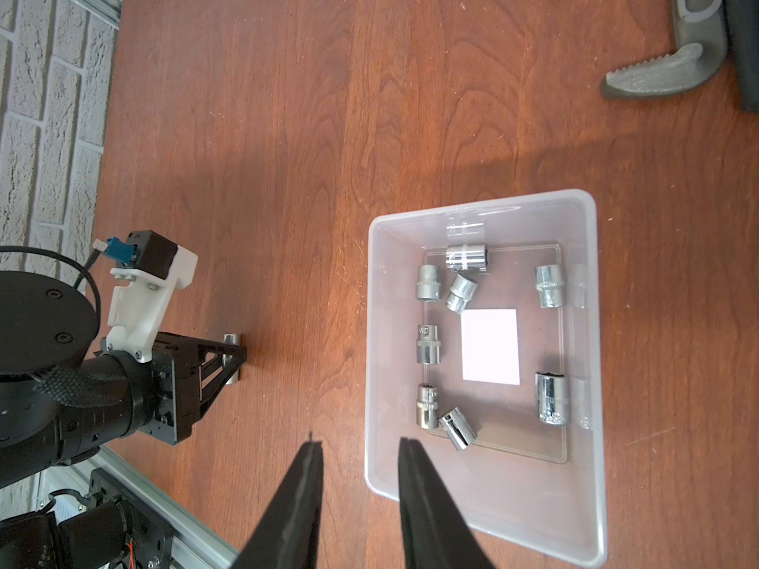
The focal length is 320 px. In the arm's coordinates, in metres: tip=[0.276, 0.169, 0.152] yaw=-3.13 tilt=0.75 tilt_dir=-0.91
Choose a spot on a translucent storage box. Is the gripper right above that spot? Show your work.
Translucent storage box: pixel (525, 482)
Spot straight below the gripper: (467, 380)
Offset right in the image ≈ 0.034 m
Offset up in the image ≈ -0.053 m
Image right, in the arm's axes = (cos(yaw), sin(yaw)) = (cos(-3.13), sin(-3.13)) = (-1.000, -0.012)
Image up, in the arm's axes = (-sin(yaw), cos(yaw)) = (0.012, -1.000)
Move = offset right · image right + offset up · image up = 0.034 · (-1.000, -0.012) + (-0.053) · (0.012, -1.000) = (-0.035, 0.053) m
Goal = tip + move = (0.276, 0.169) + (-0.035, 0.053) = (0.241, 0.222) m
Distance to move = √((-0.035)² + 0.053²) = 0.064 m
Lined up (within 0.02 m)? 0.064 ≥ 0.02, so no
